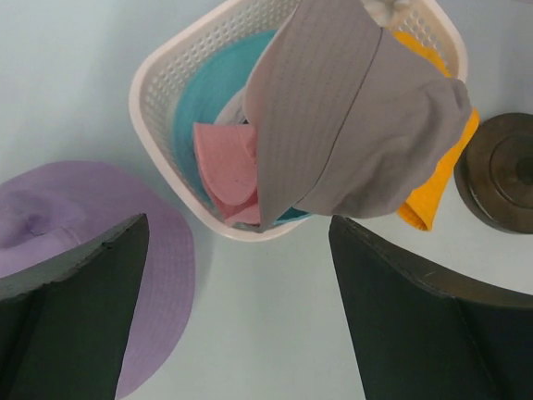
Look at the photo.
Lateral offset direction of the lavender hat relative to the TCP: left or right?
Left.
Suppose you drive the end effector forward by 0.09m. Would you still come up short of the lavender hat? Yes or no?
No.
